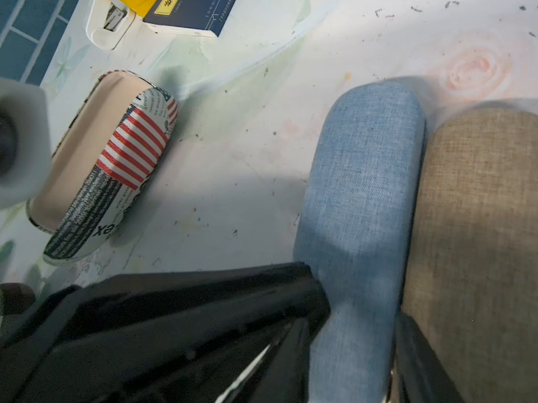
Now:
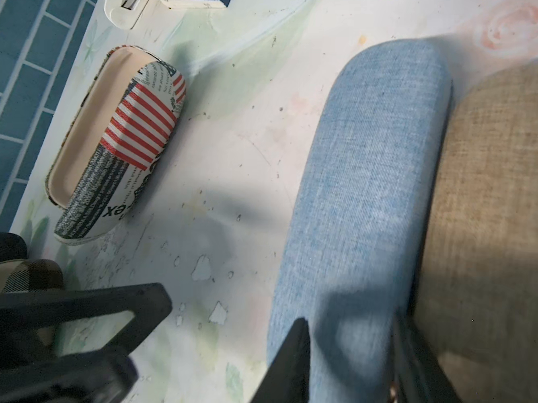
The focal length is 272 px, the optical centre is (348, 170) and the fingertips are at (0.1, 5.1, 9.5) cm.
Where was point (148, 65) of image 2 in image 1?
[146, 91]
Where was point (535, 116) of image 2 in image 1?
[491, 149]
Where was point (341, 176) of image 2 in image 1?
[341, 197]
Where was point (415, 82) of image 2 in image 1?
[398, 119]
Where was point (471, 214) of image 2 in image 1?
[446, 221]
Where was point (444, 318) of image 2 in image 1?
[428, 303]
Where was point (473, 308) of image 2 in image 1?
[450, 293]
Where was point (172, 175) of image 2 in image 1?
[163, 194]
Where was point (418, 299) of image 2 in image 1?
[406, 290]
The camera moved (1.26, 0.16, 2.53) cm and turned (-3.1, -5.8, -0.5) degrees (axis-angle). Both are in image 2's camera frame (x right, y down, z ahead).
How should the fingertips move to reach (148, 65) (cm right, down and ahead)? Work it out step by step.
Same point in image 1: (146, 91)
Lens distortion: small
Corrected for the turn = (146, 91) rotated by (3.1, 5.8, 0.5) degrees = (184, 79)
Shift in x = 184 - 148 = 36 px
Pixels from centre = 184 - 348 = -164 px
Depth = (focal length * move right - pixels from centre * move ahead) / shift = (272 * 1.26 - (-164) * 2.53) / 36 = (342.72 - (-414.92)) / 36 = 757.64 / 36 = 21.0 cm
Right of the camera ≈ -15.5 cm
Down from the camera ≈ -7.6 cm
From the fingertips = (right, down, depth) - fingertips = (-15.5, -7.6, 21.0) - (0.1, 5.1, 9.5) = (-15.6, -12.7, 11.5) cm
Between the fingers? no
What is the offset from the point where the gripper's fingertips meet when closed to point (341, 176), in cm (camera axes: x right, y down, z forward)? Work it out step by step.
Same point in image 1: (341, 197)
Lens distortion: small
Corrected for the turn = (341, 197) rotated by (3.1, 5.8, 0.5) degrees = (368, 182)
Shift in x = 368 - 341 = 27 px
Pixels from centre = 368 - 348 = 20 px
Depth = (focal length * move right - pixels from centre * move ahead) / shift = (272 * 1.26 - 20 * 2.53) / 27 = (342.72 - 50.6) / 27 = 292.12 / 27 = 10.8 cm
Right of the camera = (x - centre x) * depth / focal length = (341 - 348) * 10.8 / 272 = -0.3 cm
Down from the camera = (y - centre y) * depth / focal length = (176 - 170) * 10.8 / 272 = 0.2 cm
From the fingertips = (right, down, depth) - fingertips = (-0.3, 0.2, 10.8) - (0.1, 5.1, 9.5) = (-0.4, -4.9, 1.3) cm
Between the fingers? no
